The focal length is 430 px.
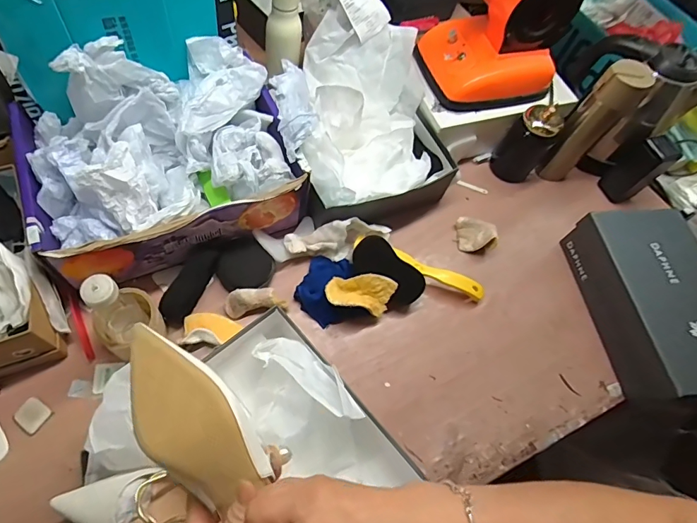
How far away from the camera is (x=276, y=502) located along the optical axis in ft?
0.971

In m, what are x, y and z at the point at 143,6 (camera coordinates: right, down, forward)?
(-0.297, -0.367, 0.590)

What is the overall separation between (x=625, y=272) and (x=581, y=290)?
86 millimetres

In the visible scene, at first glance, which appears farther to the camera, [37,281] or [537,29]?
[537,29]

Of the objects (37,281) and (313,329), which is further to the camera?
(313,329)

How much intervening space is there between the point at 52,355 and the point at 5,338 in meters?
0.065

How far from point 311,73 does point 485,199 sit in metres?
0.412

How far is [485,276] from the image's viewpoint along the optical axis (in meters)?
0.789

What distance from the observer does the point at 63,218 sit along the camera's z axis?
0.596 metres

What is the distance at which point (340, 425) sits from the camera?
59.6 cm

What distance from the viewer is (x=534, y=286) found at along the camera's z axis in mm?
803

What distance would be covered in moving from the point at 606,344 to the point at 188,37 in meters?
0.839

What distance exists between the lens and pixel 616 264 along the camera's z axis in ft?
2.396

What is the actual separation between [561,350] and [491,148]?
1.332 feet

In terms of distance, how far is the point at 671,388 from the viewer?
25.72 inches

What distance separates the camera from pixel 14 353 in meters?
0.551

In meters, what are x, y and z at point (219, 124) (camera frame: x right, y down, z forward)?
(-0.208, -0.217, 0.667)

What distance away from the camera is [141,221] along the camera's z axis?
0.609 meters

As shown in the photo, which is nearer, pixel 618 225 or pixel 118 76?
pixel 118 76

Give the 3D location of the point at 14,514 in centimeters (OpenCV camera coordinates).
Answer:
(-43.7, 33.1, 52.2)

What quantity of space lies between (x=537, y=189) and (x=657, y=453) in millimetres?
678
